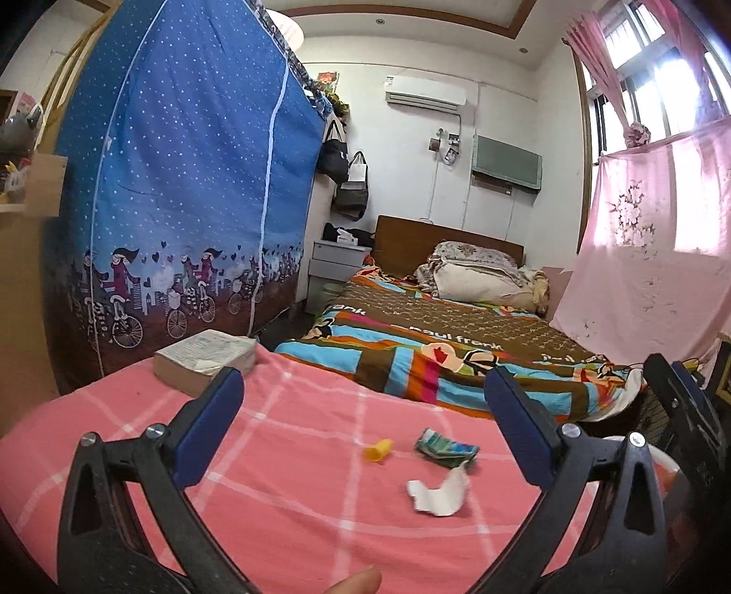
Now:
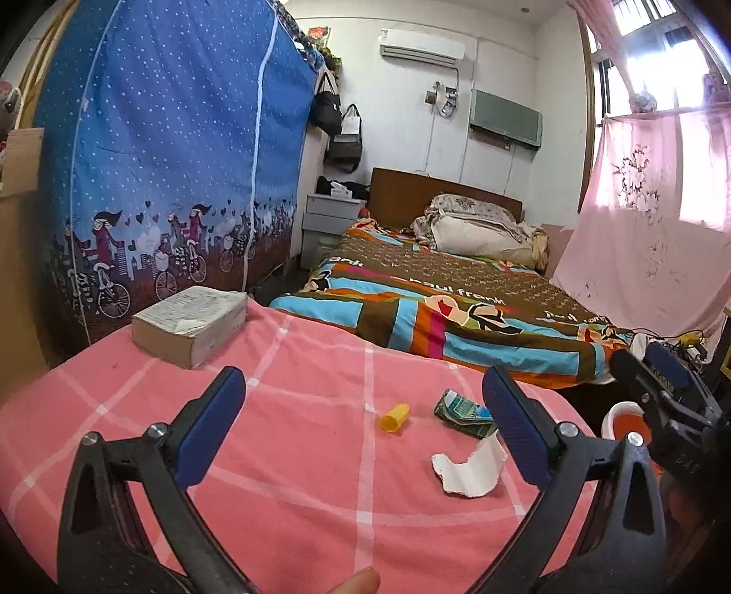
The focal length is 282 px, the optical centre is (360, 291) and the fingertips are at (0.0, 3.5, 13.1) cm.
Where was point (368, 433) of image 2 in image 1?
[355, 461]
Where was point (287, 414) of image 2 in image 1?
[287, 443]
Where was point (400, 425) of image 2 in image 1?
[382, 456]
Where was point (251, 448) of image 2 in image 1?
[256, 466]
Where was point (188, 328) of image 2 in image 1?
[206, 367]
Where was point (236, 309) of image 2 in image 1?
[247, 353]
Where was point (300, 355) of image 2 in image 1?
[301, 396]
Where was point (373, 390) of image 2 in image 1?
[362, 427]
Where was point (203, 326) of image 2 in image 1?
[218, 366]
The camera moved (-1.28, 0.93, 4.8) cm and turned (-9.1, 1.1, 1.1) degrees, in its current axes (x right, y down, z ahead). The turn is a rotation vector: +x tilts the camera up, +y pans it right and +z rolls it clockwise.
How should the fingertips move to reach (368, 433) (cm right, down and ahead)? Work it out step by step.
In image 1: (355, 461)
Lens distortion: too large to triangulate
Estimated depth ~ 19.3 cm
Right of the camera ~ 0.6 cm
Down from the camera ~ 10.8 cm
Offset = (right, down, depth) - fingertips = (0.6, 10.8, 19.3) - (0.0, 3.5, 13.1) = (0.6, 7.3, 6.2) cm
Would the fingertips close on that exact spot? no
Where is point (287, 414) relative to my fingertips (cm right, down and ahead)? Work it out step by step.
In image 1: (287, 443)
Lens distortion: too large to triangulate
Estimated depth ~ 19.7 cm
Right of the camera ~ -5.7 cm
Down from the camera ~ 9.5 cm
Offset = (right, down, depth) - fingertips = (-5.7, 9.5, 19.7) - (0.0, 3.5, 13.1) = (-5.7, 6.0, 6.6) cm
Would the fingertips close on that exact spot? no
